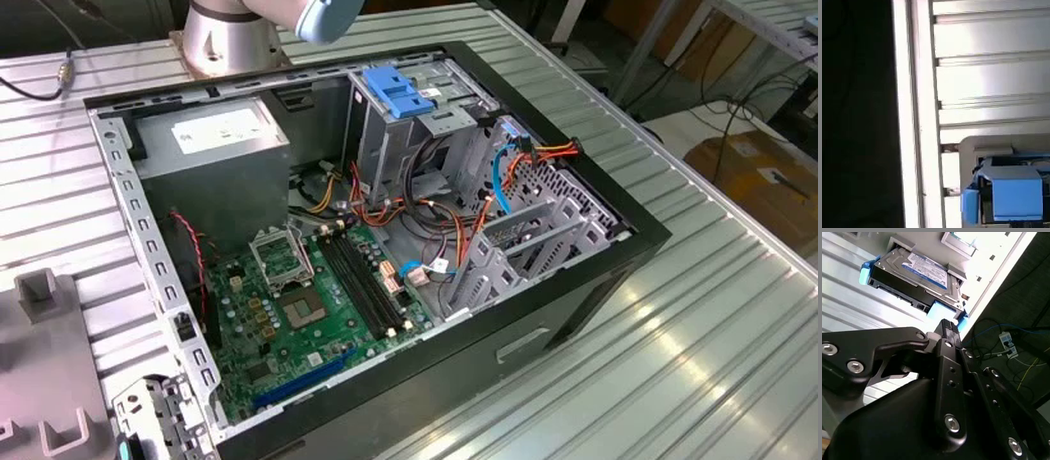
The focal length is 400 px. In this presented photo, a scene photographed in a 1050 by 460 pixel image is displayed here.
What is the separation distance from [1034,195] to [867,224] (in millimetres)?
1107

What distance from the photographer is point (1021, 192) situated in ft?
0.675

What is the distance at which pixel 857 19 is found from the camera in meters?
1.234

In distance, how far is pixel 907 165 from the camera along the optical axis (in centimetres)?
37.8

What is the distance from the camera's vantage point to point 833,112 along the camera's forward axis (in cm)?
124.8

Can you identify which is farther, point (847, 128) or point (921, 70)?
point (847, 128)

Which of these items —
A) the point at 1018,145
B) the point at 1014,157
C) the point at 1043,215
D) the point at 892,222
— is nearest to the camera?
the point at 1043,215

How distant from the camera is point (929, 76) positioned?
14.64 inches

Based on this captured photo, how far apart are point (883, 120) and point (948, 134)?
34.33 inches

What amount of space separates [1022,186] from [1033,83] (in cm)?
17.2

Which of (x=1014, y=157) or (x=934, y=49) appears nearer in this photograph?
(x=1014, y=157)

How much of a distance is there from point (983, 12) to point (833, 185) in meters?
1.000

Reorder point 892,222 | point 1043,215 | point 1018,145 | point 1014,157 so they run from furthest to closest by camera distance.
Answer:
point 892,222, point 1018,145, point 1014,157, point 1043,215

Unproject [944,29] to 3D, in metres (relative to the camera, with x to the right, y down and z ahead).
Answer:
(0.008, -0.078, 0.369)

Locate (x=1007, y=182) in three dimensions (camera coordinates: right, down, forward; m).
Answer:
(0.037, 0.036, 0.207)

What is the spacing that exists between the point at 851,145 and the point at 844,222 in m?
0.227

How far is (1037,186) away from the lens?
0.204 m

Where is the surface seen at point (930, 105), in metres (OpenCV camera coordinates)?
(-0.004, -0.008, 0.373)

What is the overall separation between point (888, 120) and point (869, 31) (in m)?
0.272

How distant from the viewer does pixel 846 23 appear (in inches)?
48.78

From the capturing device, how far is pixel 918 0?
0.371 meters

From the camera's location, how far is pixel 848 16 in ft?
4.062
